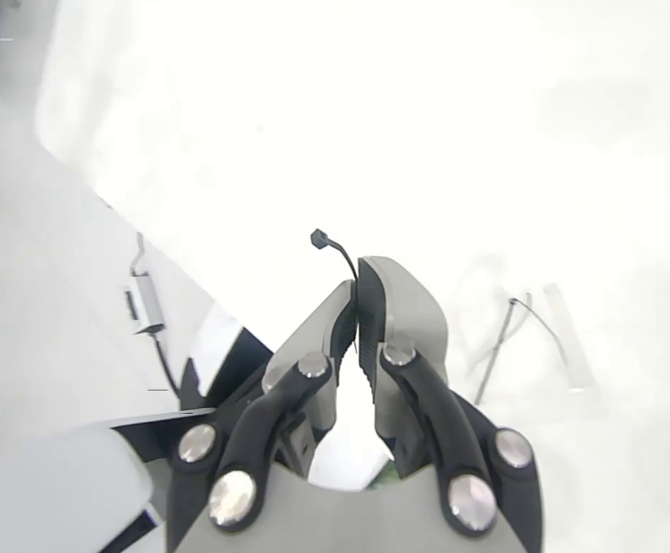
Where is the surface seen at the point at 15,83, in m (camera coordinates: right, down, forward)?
(-1.890, -1.151, 2.001)

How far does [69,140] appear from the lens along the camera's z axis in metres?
0.535

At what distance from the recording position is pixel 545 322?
24.1 centimetres

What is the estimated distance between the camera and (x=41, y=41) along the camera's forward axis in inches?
72.49

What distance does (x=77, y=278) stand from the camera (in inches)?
71.61

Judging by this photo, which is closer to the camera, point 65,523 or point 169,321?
point 65,523

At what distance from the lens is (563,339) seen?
23.6 cm

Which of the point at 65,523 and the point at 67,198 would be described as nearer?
the point at 65,523

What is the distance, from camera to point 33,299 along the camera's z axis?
205.5 centimetres

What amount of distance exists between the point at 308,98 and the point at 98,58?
1.252 feet

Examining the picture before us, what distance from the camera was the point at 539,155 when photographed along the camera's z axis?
237 mm

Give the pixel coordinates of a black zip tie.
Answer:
(318, 236)

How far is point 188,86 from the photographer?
16.13 inches

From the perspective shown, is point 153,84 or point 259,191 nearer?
point 259,191

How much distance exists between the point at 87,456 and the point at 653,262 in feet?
2.152

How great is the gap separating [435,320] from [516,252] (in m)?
0.197

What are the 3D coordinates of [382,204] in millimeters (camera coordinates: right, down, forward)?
(47, -69, 300)

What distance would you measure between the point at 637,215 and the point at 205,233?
0.429m
